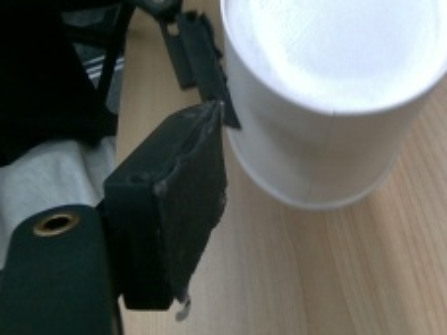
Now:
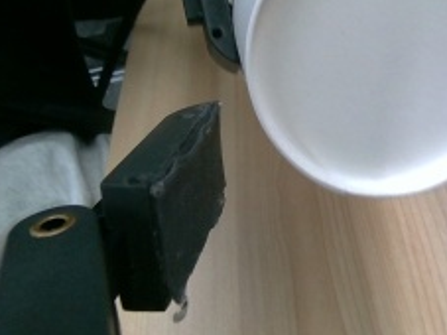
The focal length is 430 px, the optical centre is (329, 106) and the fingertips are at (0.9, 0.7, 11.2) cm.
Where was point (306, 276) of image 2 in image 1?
[312, 272]
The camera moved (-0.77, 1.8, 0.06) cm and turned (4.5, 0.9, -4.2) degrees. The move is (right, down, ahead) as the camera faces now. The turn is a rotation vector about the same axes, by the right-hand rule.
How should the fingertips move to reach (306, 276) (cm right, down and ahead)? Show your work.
Match in image 1: (312, 272)
Lens distortion: small
Without the rotation = (312, 272) rotated by (-4.5, -0.9, 4.2) degrees = (291, 310)
Shift in y = 310 - 276 = 34 px
Pixels from centre = 310 - 106 = 204 px
Depth = (focal length * move down - pixels from centre * move ahead) / shift = (430 * 1.8 - 204 * 0.06) / 34 = (774 - 12.24) / 34 = 761.76 / 34 = 22.4 cm
Right of the camera = (x - centre x) * depth / focal length = (306 - 329) * 22.4 / 430 = -1.2 cm
Down from the camera = (y - centre y) * depth / focal length = (276 - 106) * 22.4 / 430 = 8.9 cm
From the fingertips = (right, down, depth) - fingertips = (-1.2, 8.9, 22.4) - (0.9, 0.7, 11.2) = (-2.1, 8.2, 11.2) cm
Between the fingers? no
